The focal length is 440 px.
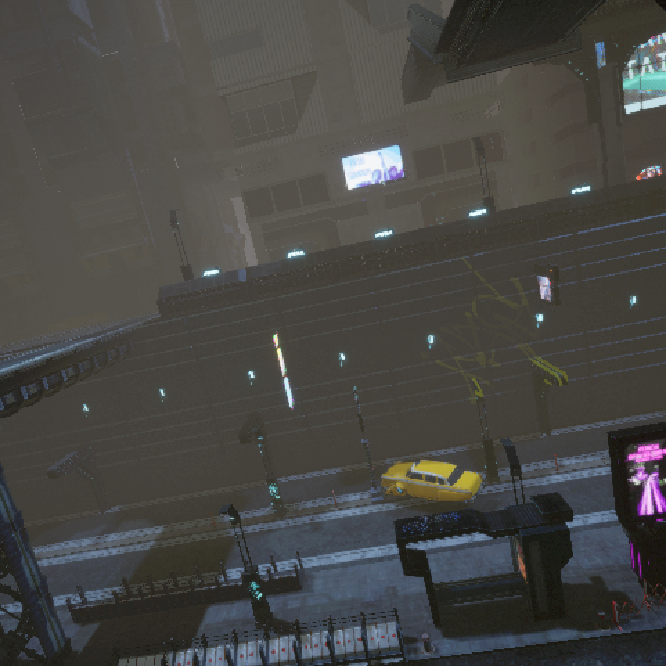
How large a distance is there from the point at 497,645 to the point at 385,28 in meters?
43.9

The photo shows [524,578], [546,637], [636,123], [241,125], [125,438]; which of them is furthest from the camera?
[241,125]

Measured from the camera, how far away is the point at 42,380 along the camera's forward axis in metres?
19.8

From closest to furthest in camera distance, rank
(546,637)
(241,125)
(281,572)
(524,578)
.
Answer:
(546,637)
(524,578)
(281,572)
(241,125)

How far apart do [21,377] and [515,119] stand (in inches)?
1859

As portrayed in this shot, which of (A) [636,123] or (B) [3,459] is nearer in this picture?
(B) [3,459]

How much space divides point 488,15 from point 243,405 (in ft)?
77.1

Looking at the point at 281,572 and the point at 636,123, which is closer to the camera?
the point at 281,572

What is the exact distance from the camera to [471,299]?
1064 inches

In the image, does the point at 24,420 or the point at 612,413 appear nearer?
the point at 612,413

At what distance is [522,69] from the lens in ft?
135

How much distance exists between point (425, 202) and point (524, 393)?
806 inches

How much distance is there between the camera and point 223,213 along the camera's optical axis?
5816 cm

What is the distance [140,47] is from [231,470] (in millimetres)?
39563

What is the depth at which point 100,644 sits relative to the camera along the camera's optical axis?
60.8 ft

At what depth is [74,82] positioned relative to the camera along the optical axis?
36.6 m

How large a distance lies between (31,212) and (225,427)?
30829 millimetres

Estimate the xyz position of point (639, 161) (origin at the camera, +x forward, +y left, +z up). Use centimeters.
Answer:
(3509, -2392, 1340)

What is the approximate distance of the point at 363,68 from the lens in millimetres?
38836

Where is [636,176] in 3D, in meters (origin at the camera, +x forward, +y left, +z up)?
(35.23, -23.81, 12.26)

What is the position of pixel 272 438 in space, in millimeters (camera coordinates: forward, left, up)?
(29298, 4052, -7012)

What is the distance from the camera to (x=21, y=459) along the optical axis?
30.4m

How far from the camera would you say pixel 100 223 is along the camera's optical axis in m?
42.0
